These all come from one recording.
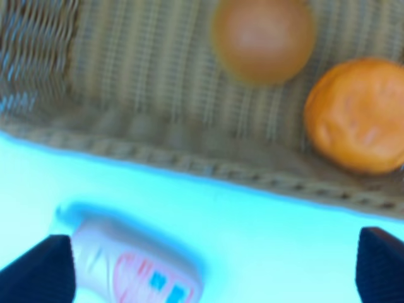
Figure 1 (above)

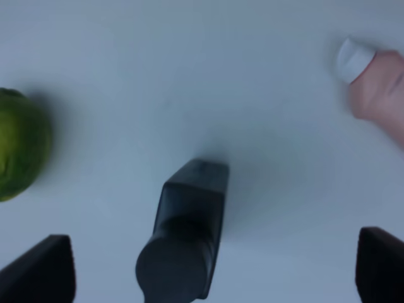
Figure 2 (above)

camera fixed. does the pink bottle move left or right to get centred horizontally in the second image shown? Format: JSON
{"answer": "left"}
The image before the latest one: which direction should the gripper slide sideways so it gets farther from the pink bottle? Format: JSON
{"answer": "right"}
